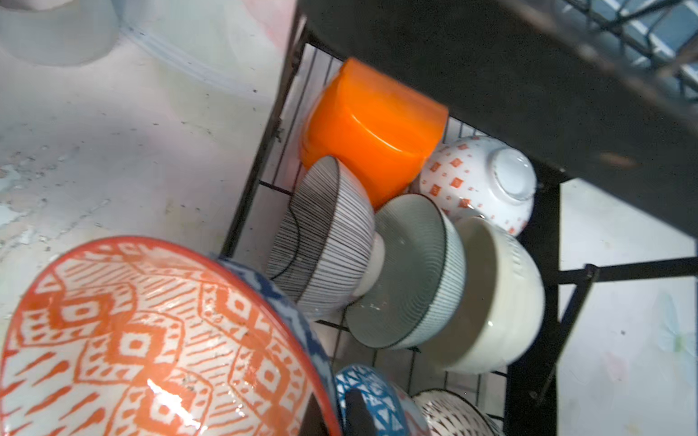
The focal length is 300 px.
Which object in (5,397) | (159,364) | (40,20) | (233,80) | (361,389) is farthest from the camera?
(233,80)

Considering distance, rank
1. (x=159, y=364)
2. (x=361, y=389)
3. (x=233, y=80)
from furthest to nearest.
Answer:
(x=233, y=80) > (x=361, y=389) > (x=159, y=364)

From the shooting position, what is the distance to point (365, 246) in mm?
182

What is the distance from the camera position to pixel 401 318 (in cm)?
20.0

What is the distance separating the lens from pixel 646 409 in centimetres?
38.7

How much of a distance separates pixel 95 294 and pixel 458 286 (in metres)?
0.18

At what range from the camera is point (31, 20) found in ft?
0.68

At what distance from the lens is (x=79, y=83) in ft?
0.81

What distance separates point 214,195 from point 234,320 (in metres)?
0.17

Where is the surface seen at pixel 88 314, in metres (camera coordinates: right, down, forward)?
(-0.092, 0.032, 0.102)

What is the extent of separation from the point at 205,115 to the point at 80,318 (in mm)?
218

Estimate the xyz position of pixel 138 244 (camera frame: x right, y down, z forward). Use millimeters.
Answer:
(-60, 7, 84)

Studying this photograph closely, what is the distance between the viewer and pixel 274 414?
0.12m

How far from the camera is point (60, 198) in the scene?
0.725ft

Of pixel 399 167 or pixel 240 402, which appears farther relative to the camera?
pixel 399 167

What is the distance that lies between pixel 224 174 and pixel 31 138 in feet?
0.47

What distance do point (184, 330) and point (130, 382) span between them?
1.11 inches

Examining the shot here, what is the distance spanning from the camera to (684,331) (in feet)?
1.48

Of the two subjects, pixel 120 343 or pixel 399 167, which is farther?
pixel 399 167

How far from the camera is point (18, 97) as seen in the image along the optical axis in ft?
0.75

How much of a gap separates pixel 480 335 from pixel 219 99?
0.932 feet

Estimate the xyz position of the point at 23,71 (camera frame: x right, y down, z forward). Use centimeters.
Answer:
(-25.9, -10.9, 23.4)
